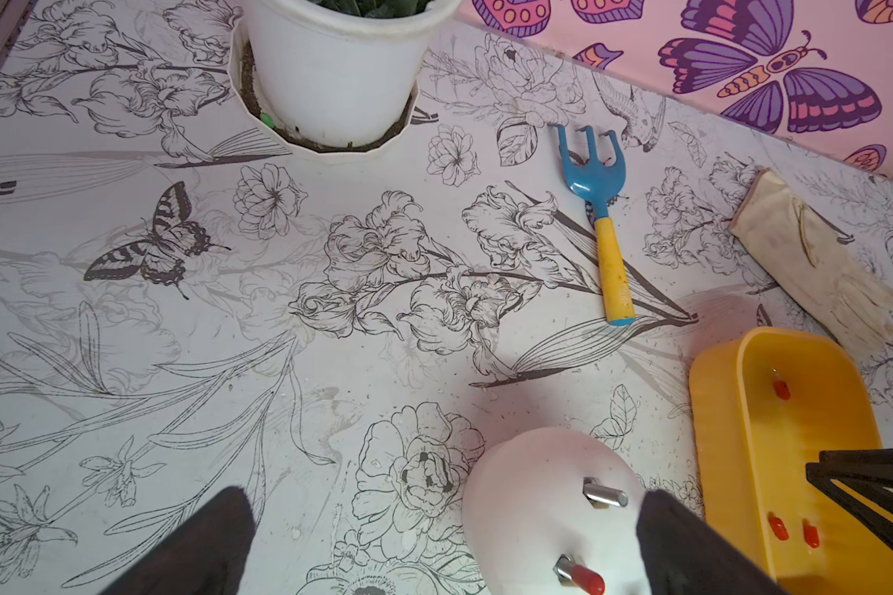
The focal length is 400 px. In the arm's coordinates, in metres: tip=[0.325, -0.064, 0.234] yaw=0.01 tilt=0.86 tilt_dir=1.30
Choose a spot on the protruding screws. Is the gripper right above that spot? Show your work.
Protruding screws: pixel (604, 494)
Where the gripper would land: (357, 463)
Error right in the image ≈ 0.124 m
Error up in the image ≈ -0.012 m
Image right, in the arm's axes = (cos(yaw), sin(yaw)) = (cos(0.01), sin(0.01)) = (1.000, 0.010)
Image up, in the arm's axes = (-sin(yaw), cos(yaw)) = (-0.010, 1.000)
Move = error right · image right + error up · image up = 0.124 · (1.000, 0.010) + (-0.012) · (-0.010, 1.000) = (0.124, -0.011) m
Target = tip + move = (0.325, -0.064) + (0.124, -0.011) = (0.449, -0.075) m
Distance to move = √(0.124² + (-0.011)²) = 0.124 m
Lined up (within 0.02 m)? 0.124 ≥ 0.02, so no
